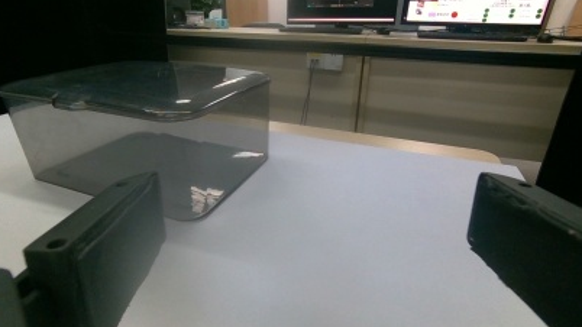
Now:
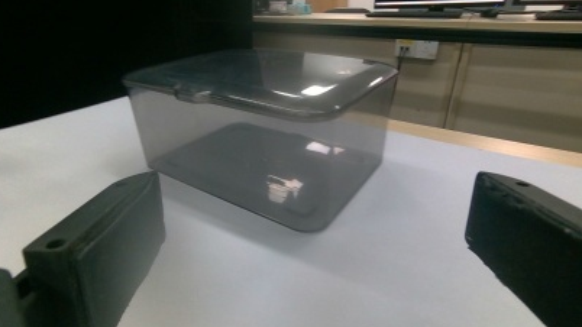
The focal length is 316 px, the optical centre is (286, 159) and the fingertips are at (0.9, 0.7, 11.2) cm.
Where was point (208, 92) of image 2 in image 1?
[85, 100]
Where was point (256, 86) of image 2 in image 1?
[132, 92]
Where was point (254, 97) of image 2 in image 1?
[127, 103]
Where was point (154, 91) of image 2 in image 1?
[33, 102]
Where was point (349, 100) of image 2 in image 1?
[214, 102]
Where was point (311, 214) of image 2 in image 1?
[192, 206]
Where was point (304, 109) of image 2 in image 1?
[170, 110]
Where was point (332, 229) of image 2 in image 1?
[212, 217]
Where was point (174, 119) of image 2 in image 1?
[61, 129]
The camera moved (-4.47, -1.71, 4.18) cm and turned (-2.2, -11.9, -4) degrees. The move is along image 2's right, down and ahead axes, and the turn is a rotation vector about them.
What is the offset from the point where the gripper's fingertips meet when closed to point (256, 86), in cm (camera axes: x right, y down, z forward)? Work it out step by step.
In image 1: (132, 92)
Lens distortion: small
Corrected for the turn = (132, 92) rotated by (2.2, 11.9, 4) degrees = (211, 77)
Disparity in x = 211 - 256 = -45 px
Pixels from centre = 211 - 286 = -75 px
Depth = (focal length × move right - pixels from centre × move ahead) / disparity = (316 × (-4.47) - (-75) × 4.18) / (-45) = (-1412.52 - (-313.5)) / (-45) = -1099.02 / (-45) = 24.4 cm
Right of the camera = (x - centre x) × depth / focal length = (256 - 286) × 24.4 / 316 = -2.3 cm
Down from the camera = (y - centre y) × depth / focal length = (86 - 159) × 24.4 / 316 = -5.6 cm
Offset = (right, down, depth) - fingertips = (-2.3, -5.6, 24.4) - (0.9, 0.7, 11.2) = (-3.2, -6.3, 13.2) cm
If I closed now, would that point be between the fingertips? no
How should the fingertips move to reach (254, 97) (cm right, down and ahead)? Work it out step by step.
In image 1: (127, 103)
Lens distortion: small
Corrected for the turn = (127, 103) rotated by (2.2, 11.9, 4) degrees = (206, 87)
Disparity in x = 206 - 254 = -48 px
Pixels from centre = 206 - 286 = -80 px
Depth = (focal length × move right - pixels from centre × move ahead) / disparity = (316 × (-4.47) - (-80) × 4.18) / (-48) = (-1412.52 - (-334.4)) / (-48) = -1078.12 / (-48) = 22.5 cm
Right of the camera = (x - centre x) × depth / focal length = (254 - 286) × 22.5 / 316 = -2.3 cm
Down from the camera = (y - centre y) × depth / focal length = (97 - 159) × 22.5 / 316 = -4.4 cm
Offset = (right, down, depth) - fingertips = (-2.3, -4.4, 22.5) - (0.9, 0.7, 11.2) = (-3.2, -5.1, 11.3) cm
If I closed now, would that point be between the fingertips? no
